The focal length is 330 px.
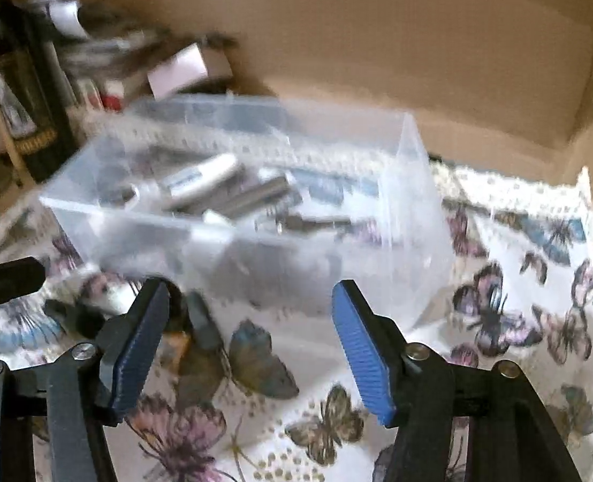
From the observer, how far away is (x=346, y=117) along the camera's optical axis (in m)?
0.268

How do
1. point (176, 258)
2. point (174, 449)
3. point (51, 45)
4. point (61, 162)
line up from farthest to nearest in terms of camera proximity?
point (61, 162), point (51, 45), point (176, 258), point (174, 449)

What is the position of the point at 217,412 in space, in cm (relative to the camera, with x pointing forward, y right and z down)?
(16.5, -4.1, 9.8)

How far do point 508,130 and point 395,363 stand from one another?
14.35 inches

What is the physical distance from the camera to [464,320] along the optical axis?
0.688 ft

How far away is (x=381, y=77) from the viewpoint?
12.66 inches

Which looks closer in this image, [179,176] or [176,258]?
[176,258]

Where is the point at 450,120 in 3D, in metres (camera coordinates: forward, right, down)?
(0.334, 0.182, -0.132)

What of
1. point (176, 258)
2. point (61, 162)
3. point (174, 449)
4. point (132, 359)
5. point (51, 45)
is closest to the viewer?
point (132, 359)

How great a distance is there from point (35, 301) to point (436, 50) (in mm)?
439

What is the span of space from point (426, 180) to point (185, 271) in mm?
161

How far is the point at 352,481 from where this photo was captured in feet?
0.463

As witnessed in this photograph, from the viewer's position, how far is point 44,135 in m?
0.264

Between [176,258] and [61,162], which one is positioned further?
[61,162]

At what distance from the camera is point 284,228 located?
0.853ft

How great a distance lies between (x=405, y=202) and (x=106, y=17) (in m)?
0.391

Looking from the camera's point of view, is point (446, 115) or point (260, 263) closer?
point (260, 263)

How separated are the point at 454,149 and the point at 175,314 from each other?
34.8 centimetres

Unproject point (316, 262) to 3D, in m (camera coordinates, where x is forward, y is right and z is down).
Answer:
(0.170, 0.010, 0.011)

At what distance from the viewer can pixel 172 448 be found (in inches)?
5.75

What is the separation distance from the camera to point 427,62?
0.295 m

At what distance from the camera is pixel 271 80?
0.354 meters

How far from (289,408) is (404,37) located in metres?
0.342
